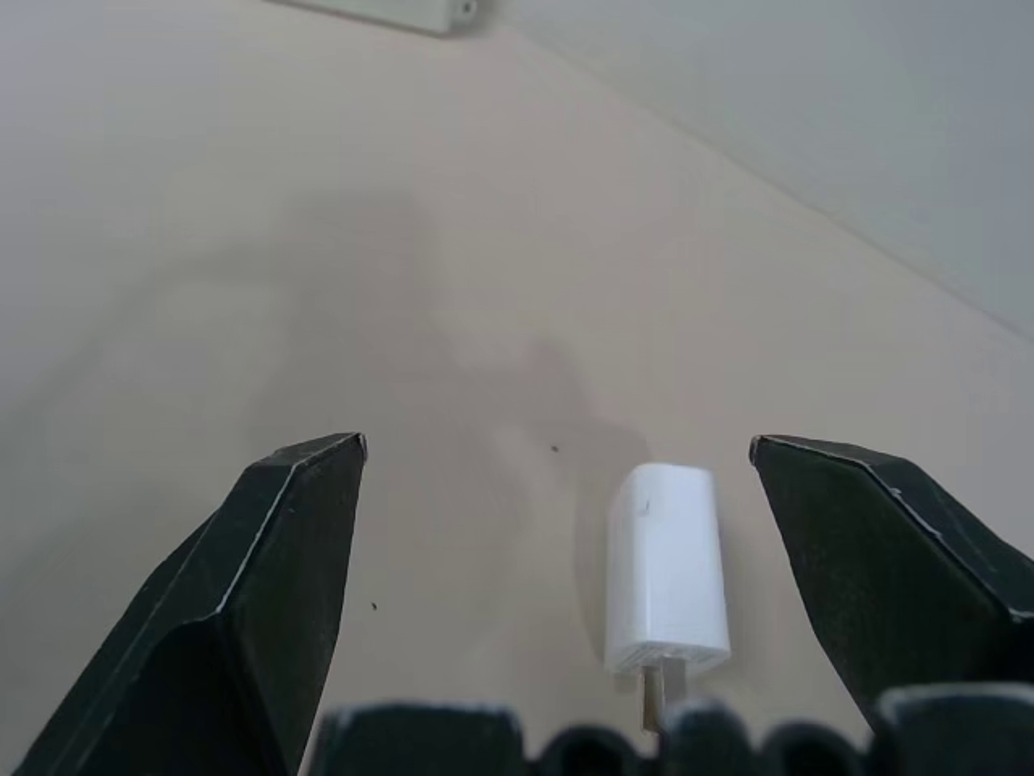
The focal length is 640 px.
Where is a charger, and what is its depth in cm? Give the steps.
Position in the image: (666, 568)
Edges: (668, 464), (668, 707)
Apparent size = 707 − 464 = 243 px
Real size ≈ 6.3 cm
Depth = focal length × real size / apparent size = 640 × 6.3 / 243 = 16.6 cm
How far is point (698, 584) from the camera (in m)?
0.16
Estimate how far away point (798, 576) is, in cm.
9.1
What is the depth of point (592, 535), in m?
0.19
